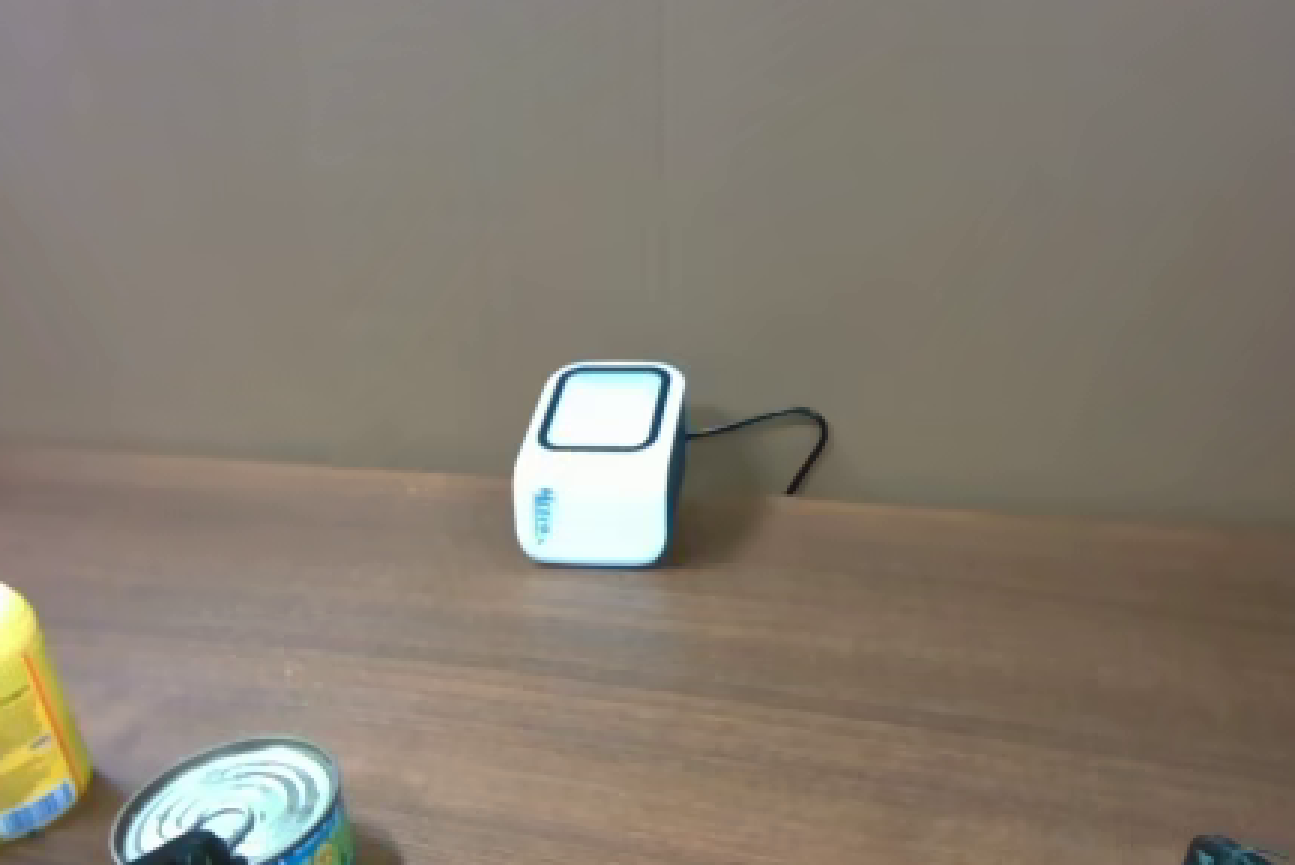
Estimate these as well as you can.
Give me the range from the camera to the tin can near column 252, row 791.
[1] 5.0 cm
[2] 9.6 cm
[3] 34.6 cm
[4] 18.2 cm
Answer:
[3] 34.6 cm
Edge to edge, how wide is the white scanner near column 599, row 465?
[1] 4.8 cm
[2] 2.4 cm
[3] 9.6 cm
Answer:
[3] 9.6 cm
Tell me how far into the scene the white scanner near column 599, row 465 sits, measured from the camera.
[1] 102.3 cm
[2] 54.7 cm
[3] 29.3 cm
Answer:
[2] 54.7 cm
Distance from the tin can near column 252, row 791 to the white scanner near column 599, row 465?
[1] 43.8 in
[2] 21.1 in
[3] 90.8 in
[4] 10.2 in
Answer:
[4] 10.2 in
